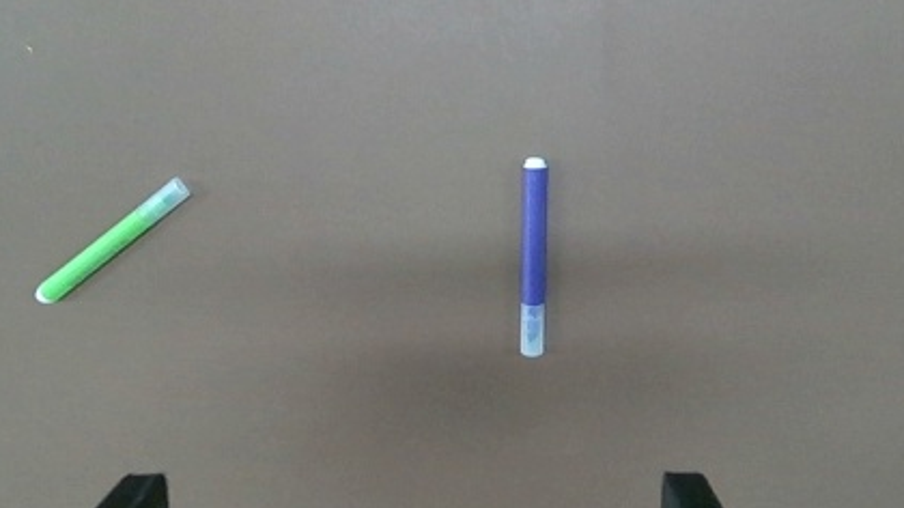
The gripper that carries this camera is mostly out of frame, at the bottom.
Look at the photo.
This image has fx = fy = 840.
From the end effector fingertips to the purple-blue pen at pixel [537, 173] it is 39.1 centimetres.
